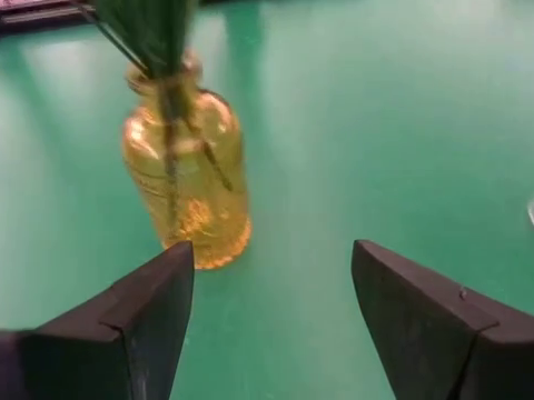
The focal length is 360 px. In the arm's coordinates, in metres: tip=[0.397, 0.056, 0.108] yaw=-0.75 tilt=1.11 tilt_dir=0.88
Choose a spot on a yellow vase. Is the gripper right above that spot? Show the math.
Yellow vase: pixel (188, 178)
Where the gripper would land: (283, 378)
Error right in the image ≈ -0.037 m
Error up in the image ≈ 0.064 m
Image right, in the arm's axes = (cos(yaw), sin(yaw)) = (cos(-0.75), sin(-0.75)) = (0.732, -0.682)
Image up, in the arm's axes = (-sin(yaw), cos(yaw)) = (0.682, 0.732)
Move = error right × image right + error up × image up = -0.037 × (0.732, -0.682) + 0.064 × (0.682, 0.732) = (0.017, 0.072) m
Target = tip + move = (0.397, 0.056) + (0.017, 0.072) = (0.414, 0.128) m
Distance to move = √(0.017² + 0.072²) = 0.074 m
Lined up (within 0.02 m)? 0.074 ≥ 0.02, so no
